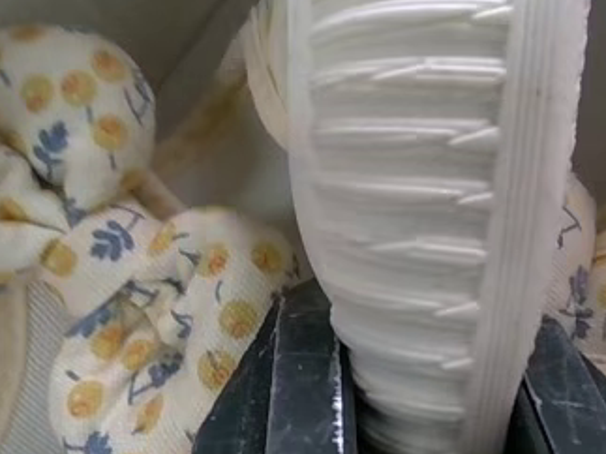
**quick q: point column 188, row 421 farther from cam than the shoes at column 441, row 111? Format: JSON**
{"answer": true}

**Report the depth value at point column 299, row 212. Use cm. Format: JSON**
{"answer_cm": 7.1}

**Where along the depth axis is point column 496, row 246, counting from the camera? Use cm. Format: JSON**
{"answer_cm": 5.9}

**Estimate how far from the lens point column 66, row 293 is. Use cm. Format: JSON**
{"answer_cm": 11.9}

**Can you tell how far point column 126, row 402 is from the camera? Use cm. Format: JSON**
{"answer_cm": 9.9}

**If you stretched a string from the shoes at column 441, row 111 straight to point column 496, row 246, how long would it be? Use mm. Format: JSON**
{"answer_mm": 12}

